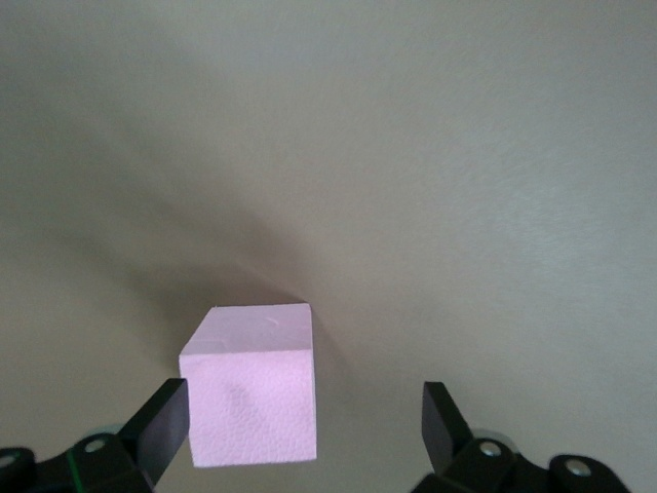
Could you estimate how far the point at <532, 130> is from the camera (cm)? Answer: 21.3 cm.
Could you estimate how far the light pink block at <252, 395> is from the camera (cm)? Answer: 17.6 cm.
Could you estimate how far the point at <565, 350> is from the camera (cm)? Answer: 25.1 cm.
